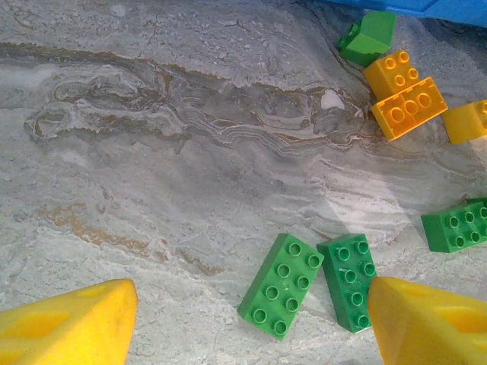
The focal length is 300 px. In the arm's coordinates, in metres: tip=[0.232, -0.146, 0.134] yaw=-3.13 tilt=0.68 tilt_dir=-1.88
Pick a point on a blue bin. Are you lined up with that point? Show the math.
Blue bin: at (472, 14)
Where the gripper would land if it went straight down: (208, 265)
Error right in the image ~ 0.211 m
Error up in the image ~ 0.204 m
Image right, in the arm's axes = (cos(yaw), sin(yaw)) = (cos(-3.13), sin(-3.13)) = (-1.000, -0.012)
Image up, in the arm's axes = (-sin(yaw), cos(yaw)) = (0.012, -1.000)
Move = error right * image right + error up * image up = 0.211 * (-1.000, -0.012) + 0.204 * (0.012, -1.000) = (-0.209, -0.207) m
New position = tip + move = (0.232, -0.146) + (-0.209, -0.207) = (0.023, -0.353) m
Length of the move = sqrt((-0.209)**2 + (-0.207)**2) = 0.294 m
Lined up (within 0.02 m)? 0.294 >= 0.02, so no
